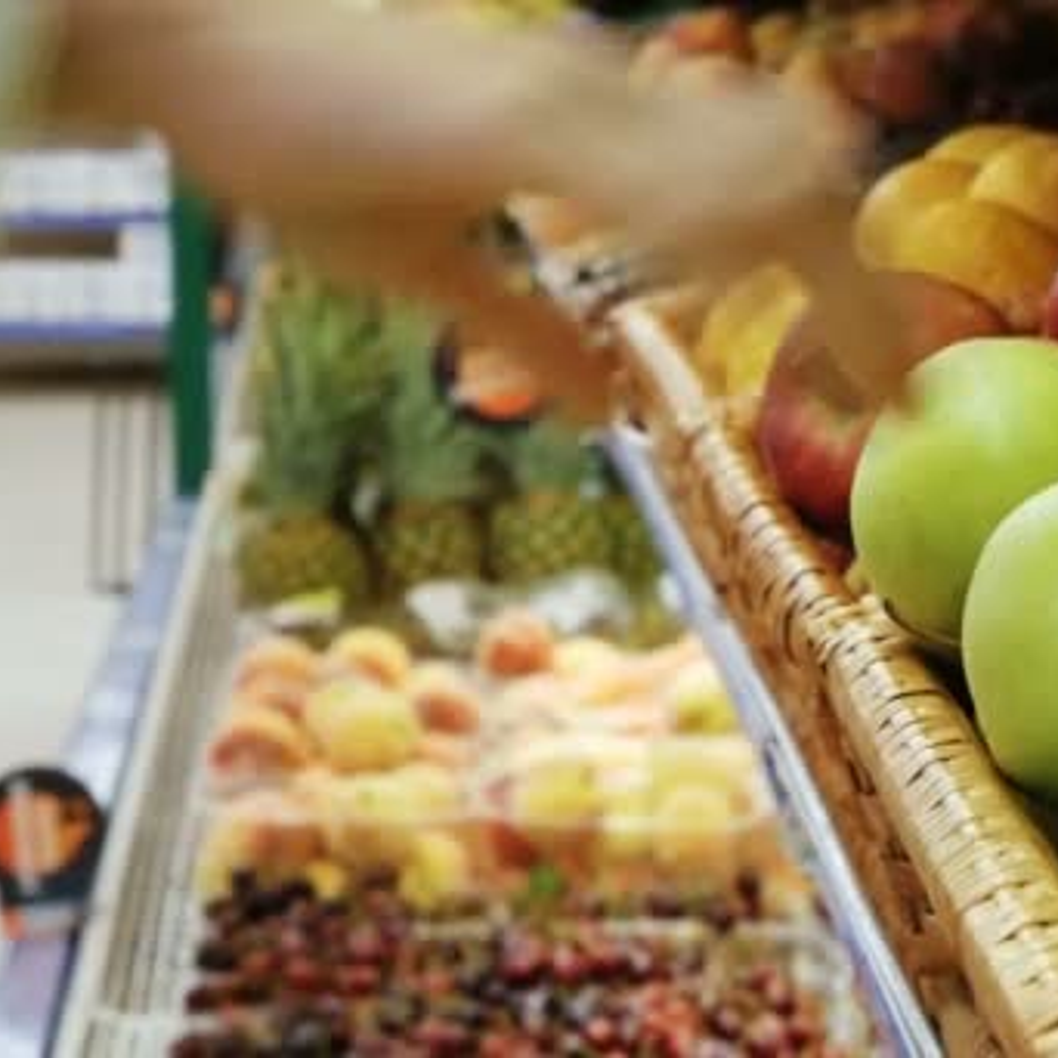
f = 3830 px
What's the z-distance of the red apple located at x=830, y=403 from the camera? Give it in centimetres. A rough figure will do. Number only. 99
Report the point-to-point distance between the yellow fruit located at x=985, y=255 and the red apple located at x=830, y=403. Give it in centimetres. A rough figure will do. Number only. 15
